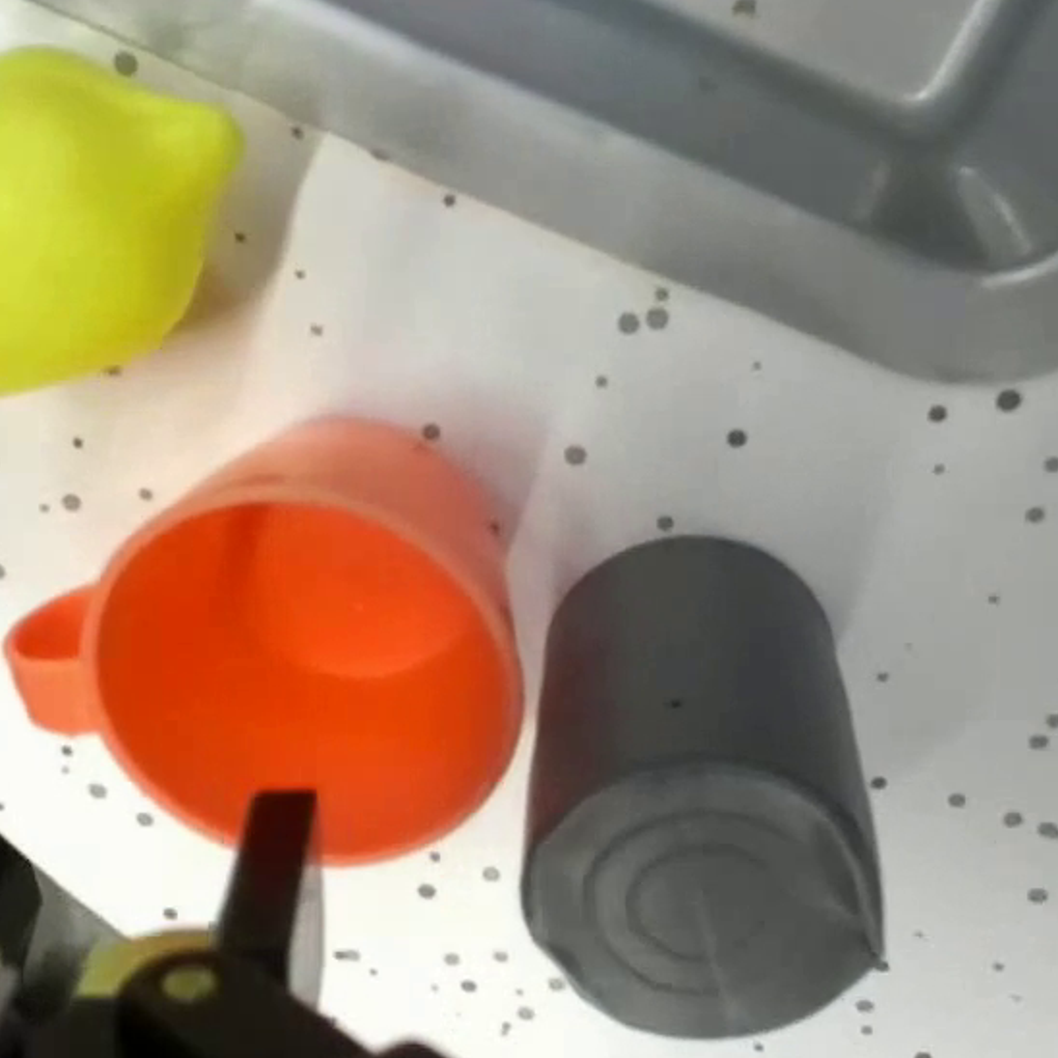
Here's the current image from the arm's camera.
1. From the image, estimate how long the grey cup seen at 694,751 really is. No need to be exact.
around 71 mm
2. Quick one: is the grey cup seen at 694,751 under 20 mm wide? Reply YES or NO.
NO
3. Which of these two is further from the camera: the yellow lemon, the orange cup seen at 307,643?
the orange cup
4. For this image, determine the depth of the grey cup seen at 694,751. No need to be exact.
around 162 mm
